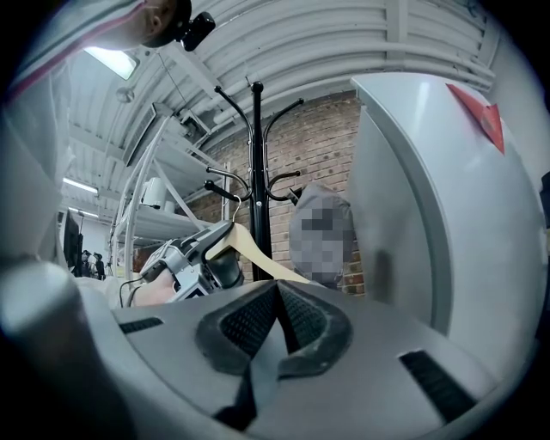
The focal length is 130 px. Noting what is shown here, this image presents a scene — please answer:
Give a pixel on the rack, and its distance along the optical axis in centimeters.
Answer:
[256, 172], 32.0 centimeters

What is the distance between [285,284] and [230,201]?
3.412 feet

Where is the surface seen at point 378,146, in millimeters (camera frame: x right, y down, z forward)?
(203, -144, 200)

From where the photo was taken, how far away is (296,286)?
9.5cm

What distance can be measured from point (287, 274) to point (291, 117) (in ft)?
4.23

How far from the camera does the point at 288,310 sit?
0.292ft

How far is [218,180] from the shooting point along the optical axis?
1031 millimetres

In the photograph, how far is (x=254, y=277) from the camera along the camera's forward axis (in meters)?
0.30

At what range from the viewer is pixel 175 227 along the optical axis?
75.9 cm

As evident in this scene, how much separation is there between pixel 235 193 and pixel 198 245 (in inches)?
35.86

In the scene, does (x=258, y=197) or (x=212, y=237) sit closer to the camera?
(x=212, y=237)

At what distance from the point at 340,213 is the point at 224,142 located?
1561mm

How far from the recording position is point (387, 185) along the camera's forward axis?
0.686 ft

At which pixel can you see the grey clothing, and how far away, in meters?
(319, 241), 0.211 meters

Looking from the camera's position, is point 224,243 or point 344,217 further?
point 224,243

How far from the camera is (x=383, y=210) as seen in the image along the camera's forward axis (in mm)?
246

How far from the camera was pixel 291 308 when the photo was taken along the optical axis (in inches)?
3.37

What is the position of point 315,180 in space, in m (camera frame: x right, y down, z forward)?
(0.251, -0.242, 0.789)

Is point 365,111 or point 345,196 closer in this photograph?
point 365,111
